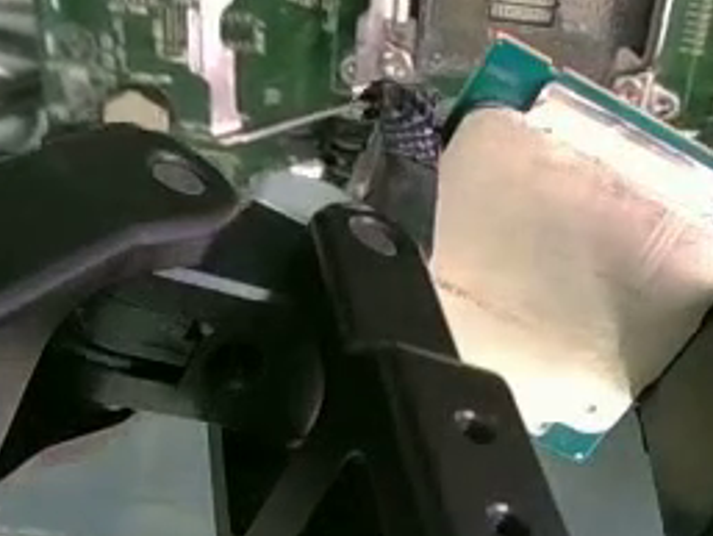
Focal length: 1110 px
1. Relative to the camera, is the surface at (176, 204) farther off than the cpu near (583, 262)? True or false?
false
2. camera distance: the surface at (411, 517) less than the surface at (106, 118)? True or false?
true
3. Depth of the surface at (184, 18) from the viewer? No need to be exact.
Close to 336 mm.
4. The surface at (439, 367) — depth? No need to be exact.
It's 90 mm away.
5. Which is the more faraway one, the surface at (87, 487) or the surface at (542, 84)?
Looks like the surface at (87, 487).
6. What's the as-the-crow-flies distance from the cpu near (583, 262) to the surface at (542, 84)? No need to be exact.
I'd say 24 mm.
